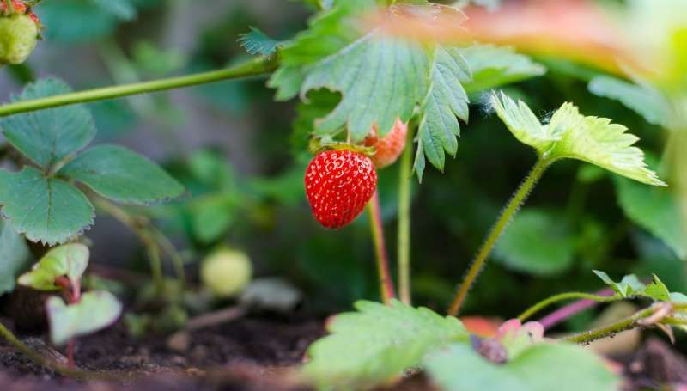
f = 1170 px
> Which would the camera see as farther away: the ripe red strawberry seen at (x=339, y=186) or the unripe white strawberry seen at (x=226, y=272)?
unripe white strawberry
> How do the hairy plant stem seen at (x=404, y=222) and the trifoliate leaf seen at (x=577, y=137) compare, which is closer to the camera?
trifoliate leaf
> Which one's further back, the surface at (x=566, y=174) or the dark green leaf seen at (x=123, y=175)?
surface at (x=566, y=174)
> Measure how far the reddish stem seen at (x=380, y=250) and the surface at (x=566, y=174) are from each other. (Unit: mm) Digits only.
177
> How much further away from here is the reddish stem seen at (x=380, y=250) than the surface at (x=326, y=57)? (Unit: mm) Digits only.
95
> What's the camera's distance to the surface at (x=79, y=8)? (Unit: mm) Digits only.
626
